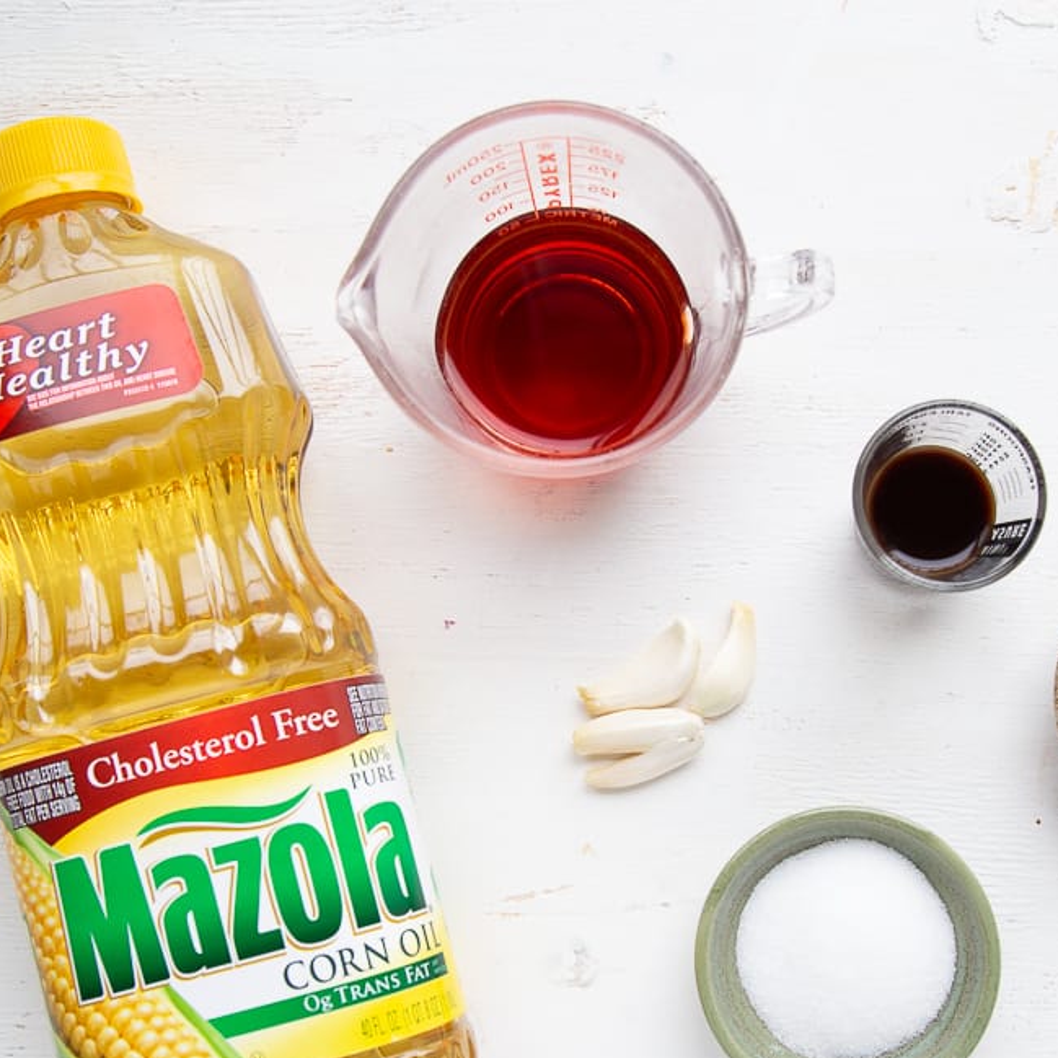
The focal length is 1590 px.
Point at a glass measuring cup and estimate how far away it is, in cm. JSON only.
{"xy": [607, 326], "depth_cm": 42.3}
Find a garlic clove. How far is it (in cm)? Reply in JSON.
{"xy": [634, 729], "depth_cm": 43.4}
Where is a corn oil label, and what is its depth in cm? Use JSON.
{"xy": [229, 895], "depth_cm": 37.8}
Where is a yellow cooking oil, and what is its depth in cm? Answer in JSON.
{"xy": [173, 688], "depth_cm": 40.0}
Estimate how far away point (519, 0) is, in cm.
44.8
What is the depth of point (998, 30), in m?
0.450
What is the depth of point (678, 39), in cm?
44.8
